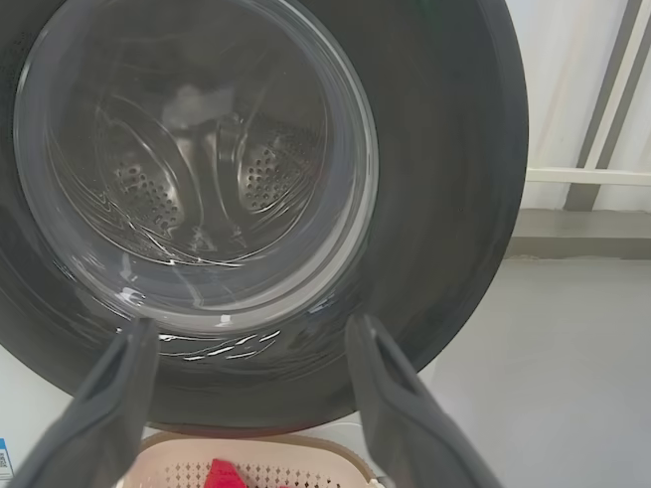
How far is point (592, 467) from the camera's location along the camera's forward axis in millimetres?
761

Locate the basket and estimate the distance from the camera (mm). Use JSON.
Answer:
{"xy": [173, 448], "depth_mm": 534}

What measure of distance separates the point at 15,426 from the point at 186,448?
0.195 meters

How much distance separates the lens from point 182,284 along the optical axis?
18.65 inches

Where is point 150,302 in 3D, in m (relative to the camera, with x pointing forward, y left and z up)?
(0.463, 0.174, -0.059)

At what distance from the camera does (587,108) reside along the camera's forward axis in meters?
1.607

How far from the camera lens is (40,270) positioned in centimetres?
40.9

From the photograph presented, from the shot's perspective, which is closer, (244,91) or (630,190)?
(244,91)

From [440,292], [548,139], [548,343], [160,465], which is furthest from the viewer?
[548,139]

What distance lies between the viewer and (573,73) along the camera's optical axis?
154.0cm

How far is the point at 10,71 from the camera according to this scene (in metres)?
0.345

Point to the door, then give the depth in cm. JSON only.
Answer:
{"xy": [460, 154], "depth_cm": 34.6}

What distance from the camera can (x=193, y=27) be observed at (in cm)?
37.5

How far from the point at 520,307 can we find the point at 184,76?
103.1 cm

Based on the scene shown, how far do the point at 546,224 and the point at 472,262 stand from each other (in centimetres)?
140.6

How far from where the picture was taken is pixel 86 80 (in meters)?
0.382

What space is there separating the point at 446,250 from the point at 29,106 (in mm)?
352

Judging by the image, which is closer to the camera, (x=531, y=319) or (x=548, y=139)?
(x=531, y=319)

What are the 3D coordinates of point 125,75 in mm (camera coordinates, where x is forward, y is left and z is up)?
(390, 168, 144)
